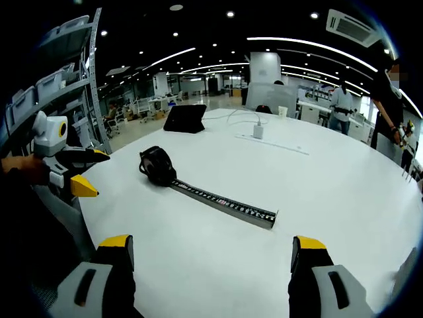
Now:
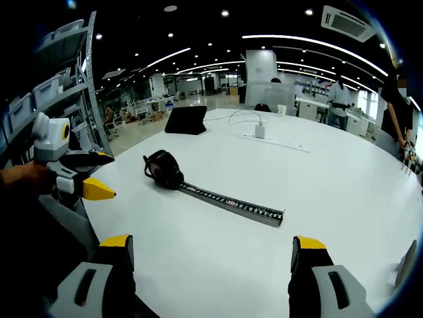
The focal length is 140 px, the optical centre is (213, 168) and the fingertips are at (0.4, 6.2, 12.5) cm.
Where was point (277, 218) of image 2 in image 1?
[269, 220]
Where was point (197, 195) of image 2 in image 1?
[189, 193]
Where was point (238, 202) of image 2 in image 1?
[229, 201]
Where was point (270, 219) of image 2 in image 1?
[262, 221]
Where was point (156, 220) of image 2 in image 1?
[146, 217]
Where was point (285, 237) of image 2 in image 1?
[276, 240]
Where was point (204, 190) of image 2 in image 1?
[196, 188]
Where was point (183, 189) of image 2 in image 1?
[175, 186]
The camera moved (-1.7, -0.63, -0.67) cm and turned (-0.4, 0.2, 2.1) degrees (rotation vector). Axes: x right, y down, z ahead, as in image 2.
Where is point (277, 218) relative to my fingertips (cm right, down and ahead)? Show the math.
Same point in image 1: (269, 220)
Lens distortion: too large to triangulate
Depth: about 21.4 cm
Right of the camera: about 11.1 cm
Down from the camera: about 8.6 cm
Offset = (right, down, depth) - fingertips = (11.1, 8.6, 21.4) - (0.4, 6.2, 12.5) = (10.7, 2.4, 8.9) cm
Is that point where the fingertips would close? no
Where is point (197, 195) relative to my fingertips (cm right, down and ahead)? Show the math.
Same point in image 1: (189, 193)
Lens distortion: small
Without the rotation = (189, 193) rotated by (0.4, -0.2, -2.1) degrees = (189, 193)
Parallax in x = 189 - 197 = -8 px, too small to triangulate
Depth: about 29.2 cm
Right of the camera: about -3.2 cm
Down from the camera: about 5.7 cm
Offset = (right, down, depth) - fingertips = (-3.2, 5.7, 29.2) - (0.4, 6.2, 12.5) = (-3.6, -0.5, 16.7) cm
Is that point where the fingertips would close? no
